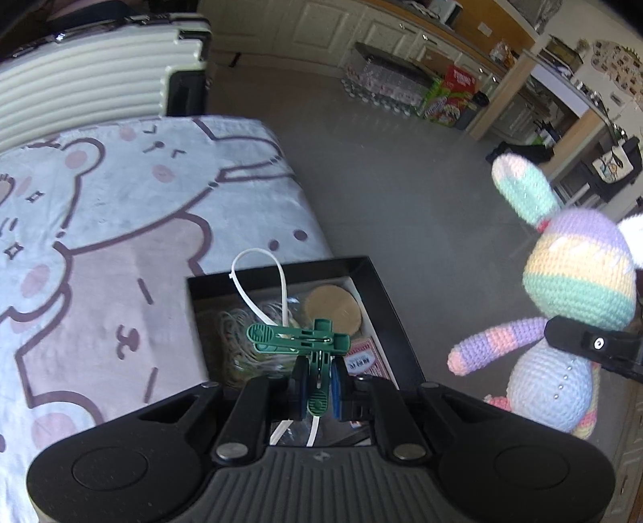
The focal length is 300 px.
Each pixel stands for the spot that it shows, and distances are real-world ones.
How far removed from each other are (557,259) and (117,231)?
42.2 centimetres

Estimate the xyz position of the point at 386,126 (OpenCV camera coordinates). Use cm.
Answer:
(27.3, -69.3, 108.0)

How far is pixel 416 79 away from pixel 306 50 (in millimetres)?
514

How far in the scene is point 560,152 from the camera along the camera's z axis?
1015 millimetres

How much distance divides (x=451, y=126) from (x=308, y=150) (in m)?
1.14

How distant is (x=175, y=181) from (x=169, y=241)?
111 mm

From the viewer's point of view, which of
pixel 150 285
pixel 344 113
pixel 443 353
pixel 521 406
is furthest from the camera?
pixel 344 113

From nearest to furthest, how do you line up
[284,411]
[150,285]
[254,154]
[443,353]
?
[284,411] < [150,285] < [254,154] < [443,353]

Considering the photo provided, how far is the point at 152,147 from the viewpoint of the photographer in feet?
1.26

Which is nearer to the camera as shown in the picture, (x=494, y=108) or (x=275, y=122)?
(x=275, y=122)

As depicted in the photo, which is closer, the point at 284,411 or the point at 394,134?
the point at 284,411

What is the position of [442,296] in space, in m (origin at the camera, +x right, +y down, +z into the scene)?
(0.296, 0.006, 0.687)

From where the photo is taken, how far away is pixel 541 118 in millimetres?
1679

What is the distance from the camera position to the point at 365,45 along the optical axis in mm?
1016

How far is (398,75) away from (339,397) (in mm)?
1400

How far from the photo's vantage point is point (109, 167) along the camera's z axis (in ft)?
1.11

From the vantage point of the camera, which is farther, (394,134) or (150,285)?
(394,134)

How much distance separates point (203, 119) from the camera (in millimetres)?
440

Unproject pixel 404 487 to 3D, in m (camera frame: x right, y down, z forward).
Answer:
(0.016, 0.038, 0.048)

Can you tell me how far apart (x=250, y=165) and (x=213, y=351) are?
11.96 inches

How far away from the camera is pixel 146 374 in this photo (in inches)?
9.67

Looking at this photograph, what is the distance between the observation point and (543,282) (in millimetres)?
137

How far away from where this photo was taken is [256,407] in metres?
0.08
